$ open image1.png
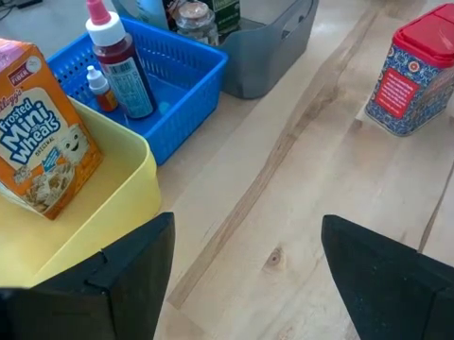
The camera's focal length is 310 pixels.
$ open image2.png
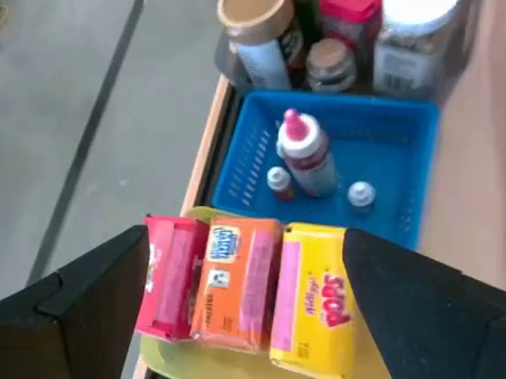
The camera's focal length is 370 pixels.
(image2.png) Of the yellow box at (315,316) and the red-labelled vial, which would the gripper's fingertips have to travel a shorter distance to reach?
the yellow box

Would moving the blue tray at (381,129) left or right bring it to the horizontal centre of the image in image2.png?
left

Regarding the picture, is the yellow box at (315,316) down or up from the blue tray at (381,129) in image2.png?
down

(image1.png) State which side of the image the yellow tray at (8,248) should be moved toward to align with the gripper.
right

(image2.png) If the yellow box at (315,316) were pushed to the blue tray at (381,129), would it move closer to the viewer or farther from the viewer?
farther

